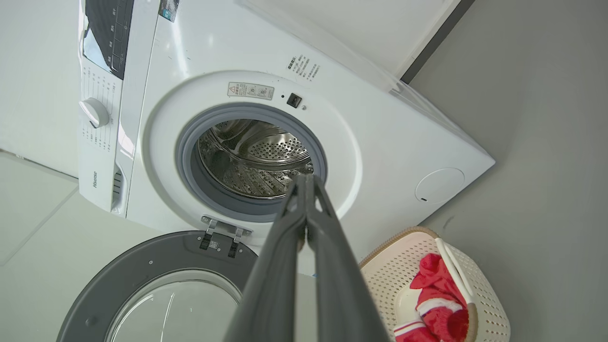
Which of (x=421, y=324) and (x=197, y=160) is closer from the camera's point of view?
(x=421, y=324)

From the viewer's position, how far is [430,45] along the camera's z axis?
89.4 centimetres

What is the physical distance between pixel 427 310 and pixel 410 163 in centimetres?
29.5

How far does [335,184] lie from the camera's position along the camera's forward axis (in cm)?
56.4

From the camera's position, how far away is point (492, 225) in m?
0.495

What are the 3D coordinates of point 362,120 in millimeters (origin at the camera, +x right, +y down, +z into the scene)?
(115, -89, 444)

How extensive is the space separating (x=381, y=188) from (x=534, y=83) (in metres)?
0.436

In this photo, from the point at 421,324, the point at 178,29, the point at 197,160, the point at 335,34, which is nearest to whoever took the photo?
the point at 178,29

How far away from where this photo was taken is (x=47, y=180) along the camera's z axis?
1.126 metres

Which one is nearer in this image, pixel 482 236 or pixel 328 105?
pixel 328 105

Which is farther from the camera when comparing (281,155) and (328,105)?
(281,155)

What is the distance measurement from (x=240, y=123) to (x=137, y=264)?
54.6 centimetres

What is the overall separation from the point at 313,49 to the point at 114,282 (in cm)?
61.9

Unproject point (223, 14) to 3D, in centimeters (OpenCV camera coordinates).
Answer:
(-11.5, -22.6, 34.3)

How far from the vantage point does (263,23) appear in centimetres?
34.9

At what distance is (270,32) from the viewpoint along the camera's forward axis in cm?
35.6

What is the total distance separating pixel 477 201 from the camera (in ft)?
1.791

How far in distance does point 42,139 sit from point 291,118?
4.666ft

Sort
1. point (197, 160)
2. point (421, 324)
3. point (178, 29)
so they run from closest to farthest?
point (178, 29), point (421, 324), point (197, 160)

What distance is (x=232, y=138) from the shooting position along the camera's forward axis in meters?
0.928

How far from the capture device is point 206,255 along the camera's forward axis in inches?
23.19

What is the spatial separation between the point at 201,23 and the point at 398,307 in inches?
30.03

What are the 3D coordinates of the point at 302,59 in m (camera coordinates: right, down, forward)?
(0.002, -0.175, 0.379)
